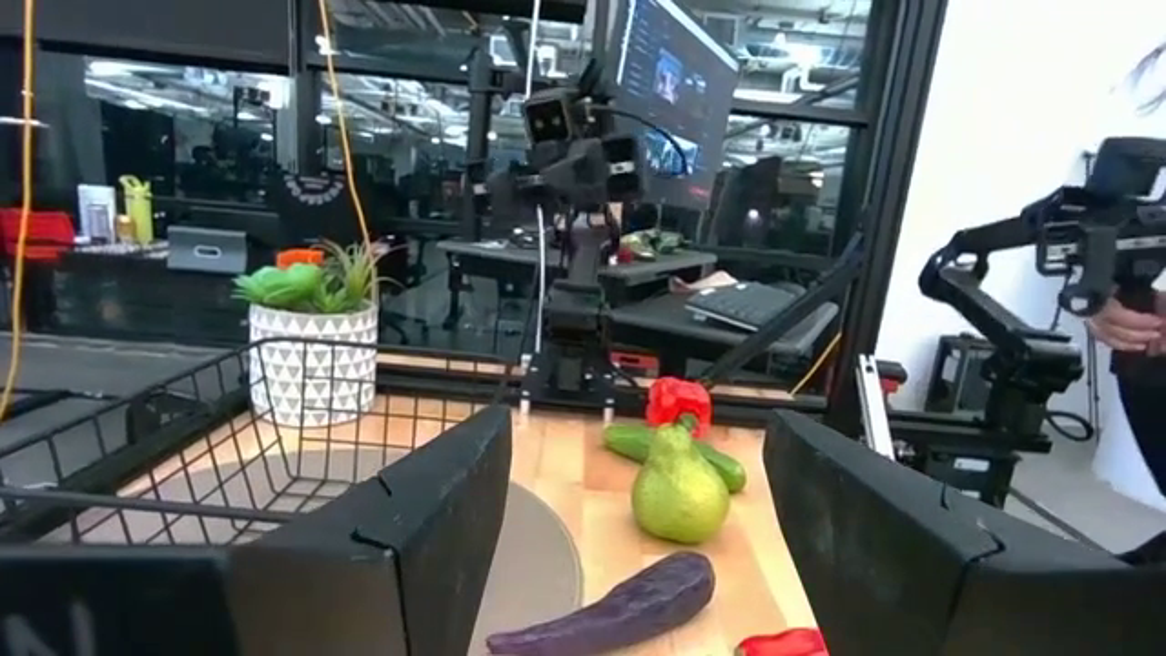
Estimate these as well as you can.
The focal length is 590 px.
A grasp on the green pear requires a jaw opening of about 7.7 cm.
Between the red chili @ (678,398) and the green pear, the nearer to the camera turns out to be the green pear.
